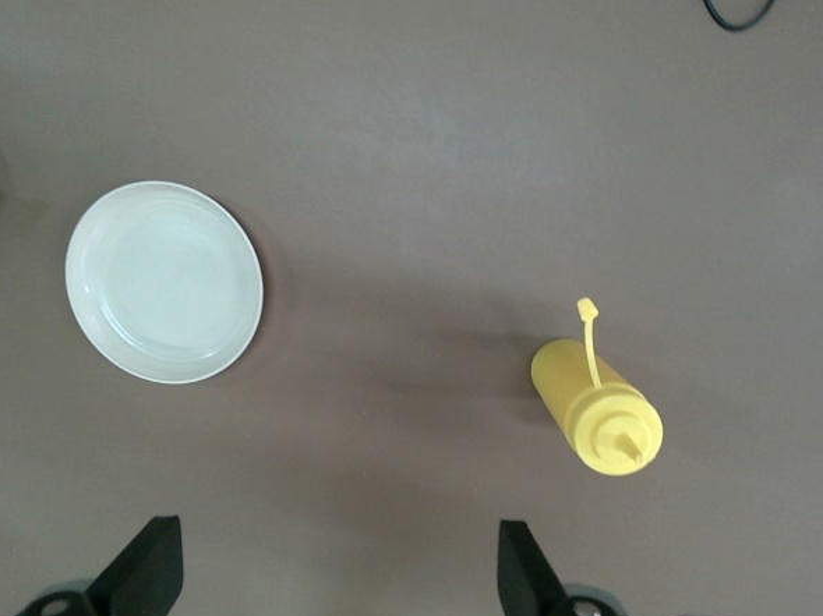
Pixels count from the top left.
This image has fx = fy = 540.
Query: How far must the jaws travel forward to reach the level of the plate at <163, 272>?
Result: Roughly 15.4 in.
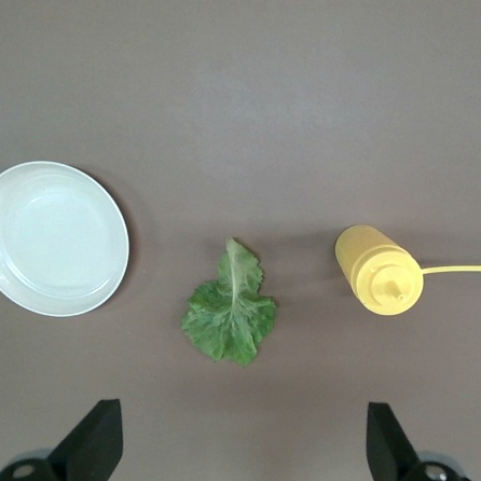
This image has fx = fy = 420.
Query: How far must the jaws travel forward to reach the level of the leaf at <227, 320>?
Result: Roughly 14.9 in.
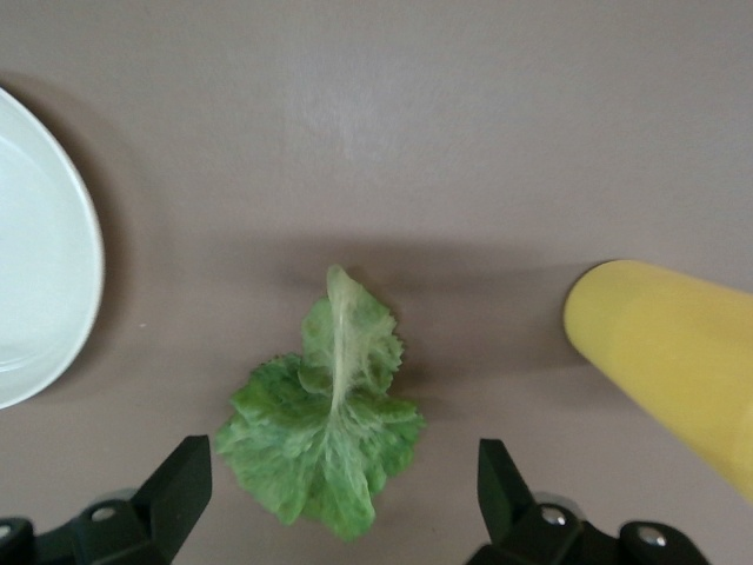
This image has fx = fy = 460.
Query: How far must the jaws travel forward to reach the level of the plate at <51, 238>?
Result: Roughly 4.2 in.
